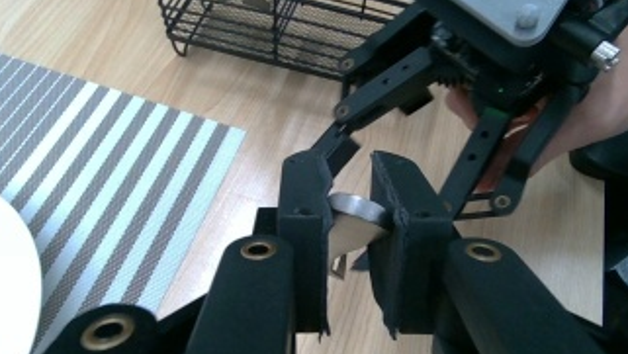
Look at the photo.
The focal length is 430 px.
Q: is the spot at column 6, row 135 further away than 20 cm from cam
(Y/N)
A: Y.
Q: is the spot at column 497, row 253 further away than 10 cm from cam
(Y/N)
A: N.
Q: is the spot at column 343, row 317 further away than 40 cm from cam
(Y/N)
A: N.
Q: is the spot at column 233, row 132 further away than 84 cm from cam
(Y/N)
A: N.
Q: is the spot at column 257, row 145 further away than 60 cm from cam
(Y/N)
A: N.
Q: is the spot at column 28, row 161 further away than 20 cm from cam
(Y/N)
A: Y.
